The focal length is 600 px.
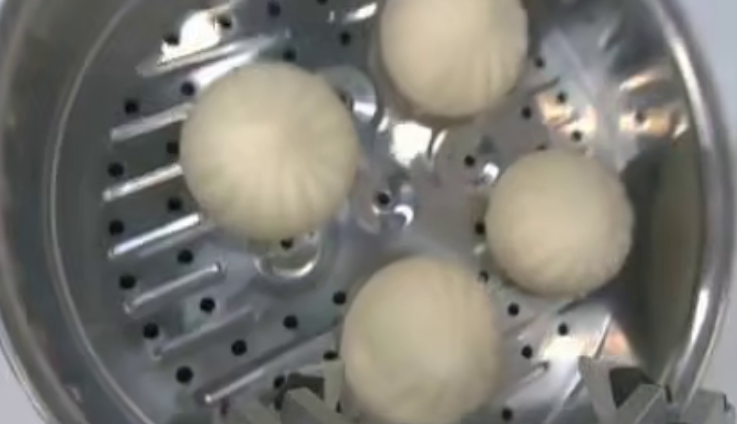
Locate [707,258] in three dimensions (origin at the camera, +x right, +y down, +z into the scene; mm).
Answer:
(153, 21, 253)

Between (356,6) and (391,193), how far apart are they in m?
0.097

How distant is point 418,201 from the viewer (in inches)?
11.57

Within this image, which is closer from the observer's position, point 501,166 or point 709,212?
point 709,212

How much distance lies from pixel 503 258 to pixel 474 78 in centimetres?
8.4

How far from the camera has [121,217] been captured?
0.270 m

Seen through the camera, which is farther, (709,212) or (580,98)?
(580,98)

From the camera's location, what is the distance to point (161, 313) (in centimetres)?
26.8

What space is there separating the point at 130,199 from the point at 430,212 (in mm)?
135

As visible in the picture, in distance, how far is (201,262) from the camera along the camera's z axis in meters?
0.274

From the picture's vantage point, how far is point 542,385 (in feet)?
0.933

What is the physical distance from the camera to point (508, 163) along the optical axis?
301 millimetres

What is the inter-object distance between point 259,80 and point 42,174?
0.310 ft

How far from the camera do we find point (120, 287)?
0.872ft

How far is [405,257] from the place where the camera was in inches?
11.31

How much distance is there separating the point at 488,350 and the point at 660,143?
139 millimetres

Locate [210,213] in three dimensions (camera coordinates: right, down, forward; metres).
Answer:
(-0.064, 0.001, 0.255)

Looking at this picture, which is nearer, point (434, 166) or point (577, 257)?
point (577, 257)

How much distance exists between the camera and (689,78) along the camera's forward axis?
0.870 feet

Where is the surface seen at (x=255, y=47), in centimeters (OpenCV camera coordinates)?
(-5.2, -7.7, 29.2)

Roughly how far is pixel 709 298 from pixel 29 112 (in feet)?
0.936
